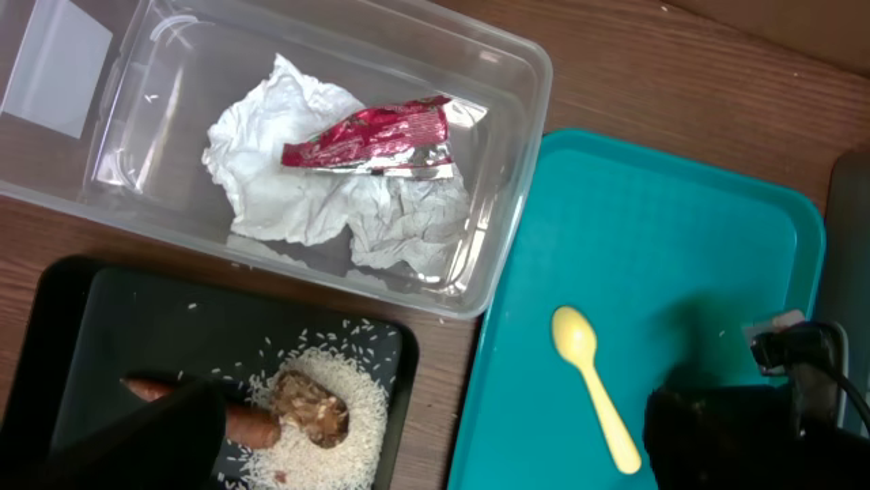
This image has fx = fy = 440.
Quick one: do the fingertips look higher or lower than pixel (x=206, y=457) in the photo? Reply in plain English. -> In the photo, the fingertips appear higher than pixel (x=206, y=457).
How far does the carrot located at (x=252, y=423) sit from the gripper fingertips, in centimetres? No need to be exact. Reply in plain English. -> Straight-line range from the fingertips to the carrot located at (x=252, y=423): 30 cm.
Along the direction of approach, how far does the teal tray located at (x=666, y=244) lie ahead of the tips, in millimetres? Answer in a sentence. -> Looking down the gripper's axis, the fingertips are behind the teal tray located at (x=666, y=244) by 296 mm.
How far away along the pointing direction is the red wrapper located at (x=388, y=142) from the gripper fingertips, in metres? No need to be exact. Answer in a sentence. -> The axial distance from the jaws to the red wrapper located at (x=388, y=142) is 0.25 m.
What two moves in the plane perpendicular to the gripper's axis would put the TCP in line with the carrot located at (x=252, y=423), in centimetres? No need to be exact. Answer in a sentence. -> The in-plane displacement from the gripper axis to the carrot located at (x=252, y=423) amounts to 14 cm to the left and 20 cm down.
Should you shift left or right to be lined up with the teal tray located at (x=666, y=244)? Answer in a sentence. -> Aligning the TCP with the teal tray located at (x=666, y=244) requires a shift to the right.
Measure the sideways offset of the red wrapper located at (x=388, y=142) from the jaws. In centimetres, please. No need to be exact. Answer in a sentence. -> The lateral move that lines the hand up with the red wrapper located at (x=388, y=142) is 4 cm to the left.
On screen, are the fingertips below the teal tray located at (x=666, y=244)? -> Yes.
